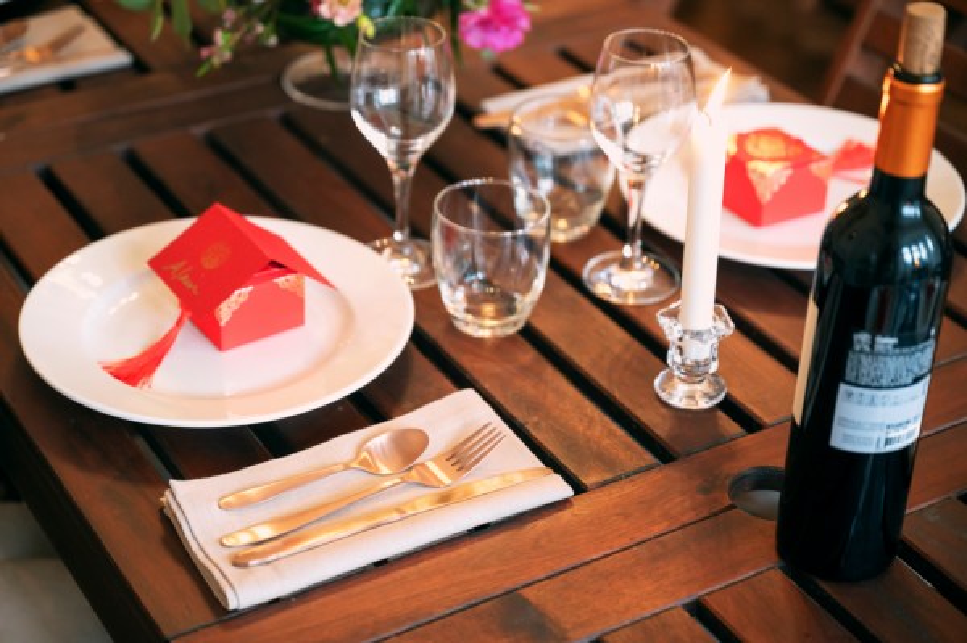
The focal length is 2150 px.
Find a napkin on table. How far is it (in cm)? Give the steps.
Pixel: (361, 545)
Endpoints: (187, 548), (535, 458)
Size in the image = sqrt((535 - 187)**2 + (548 - 458)**2) = 359 px
Physical size ~ 21.3 cm
Distance from the camera = focal length * physical size / size in the image = 2150 * 21.3 / 359 = 127.6 cm
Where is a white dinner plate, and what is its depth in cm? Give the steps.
Pixel: (194, 368)
Endpoints: (20, 336), (410, 329)
Size in the image = sqrt((410 - 20)**2 + (336 - 329)**2) = 390 px
Physical size ~ 26.1 cm
Distance from the camera = focal length * physical size / size in the image = 2150 * 26.1 / 390 = 143.9 cm
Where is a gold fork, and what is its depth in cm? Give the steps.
Pixel: (415, 474)
Endpoints: (224, 545), (502, 439)
Size in the image = sqrt((502 - 224)**2 + (545 - 439)**2) = 298 px
Physical size ~ 18.1 cm
Distance from the camera = focal length * physical size / size in the image = 2150 * 18.1 / 298 = 130.6 cm
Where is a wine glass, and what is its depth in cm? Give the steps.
Pixel: (639, 149)
Endpoints: (629, 300), (648, 29)
Size in the image = sqrt((648 - 629)**2 + (300 - 29)**2) = 272 px
Physical size ~ 18.6 cm
Distance from the camera = focal length * physical size / size in the image = 2150 * 18.6 / 272 = 147.0 cm
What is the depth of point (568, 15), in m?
1.96
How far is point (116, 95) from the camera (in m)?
1.80
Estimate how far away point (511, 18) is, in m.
1.71
